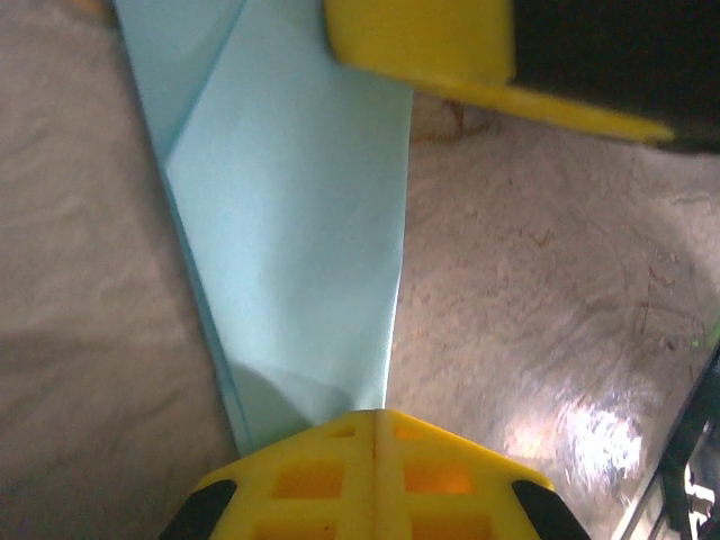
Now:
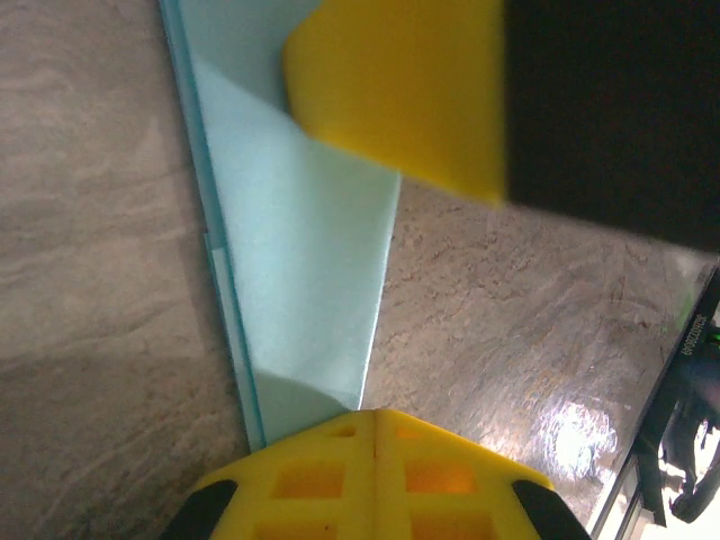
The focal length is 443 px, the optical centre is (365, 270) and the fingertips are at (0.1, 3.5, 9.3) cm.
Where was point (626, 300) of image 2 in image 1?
[650, 325]
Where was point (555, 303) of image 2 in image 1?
[571, 338]
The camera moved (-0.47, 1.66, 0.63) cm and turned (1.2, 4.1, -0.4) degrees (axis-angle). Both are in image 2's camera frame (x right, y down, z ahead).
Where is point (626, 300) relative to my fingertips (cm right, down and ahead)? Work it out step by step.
Same point in image 1: (650, 325)
Lens distortion: small
With the camera's turn undone = (650, 325) rotated by (-1.2, -4.1, 0.4) degrees = (607, 334)
Shift in y = 334 - 300 = 34 px
Pixels from centre = 334 - 270 = 64 px
Depth = (focal length * move down - pixels from centre * move ahead) / shift = (443 * 1.66 - 64 * 0.63) / 34 = (735.38 - 40.32) / 34 = 695.06 / 34 = 20.4 cm
Right of the camera = (x - centre x) * depth / focal length = (626 - 365) * 20.4 / 443 = 12.0 cm
Down from the camera = (y - centre y) * depth / focal length = (300 - 270) * 20.4 / 443 = 1.4 cm
From the fingertips = (right, down, depth) - fingertips = (12.0, 1.4, 20.4) - (0.1, 3.5, 9.3) = (11.9, -2.1, 11.1) cm
Between the fingers? no
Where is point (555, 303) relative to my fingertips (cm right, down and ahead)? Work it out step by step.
Same point in image 1: (571, 338)
Lens distortion: small
With the camera's turn undone = (571, 338) rotated by (-1.2, -4.1, 0.4) degrees = (534, 347)
Shift in y = 347 - 303 = 44 px
Pixels from centre = 347 - 270 = 77 px
Depth = (focal length * move down - pixels from centre * move ahead) / shift = (443 * 1.66 - 77 * 0.63) / 44 = (735.38 - 48.51) / 44 = 686.87 / 44 = 15.6 cm
Right of the camera = (x - centre x) * depth / focal length = (555 - 365) * 15.6 / 443 = 6.7 cm
Down from the camera = (y - centre y) * depth / focal length = (303 - 270) * 15.6 / 443 = 1.2 cm
From the fingertips = (right, down, depth) - fingertips = (6.7, 1.2, 15.6) - (0.1, 3.5, 9.3) = (6.6, -2.3, 6.3) cm
Between the fingers? no
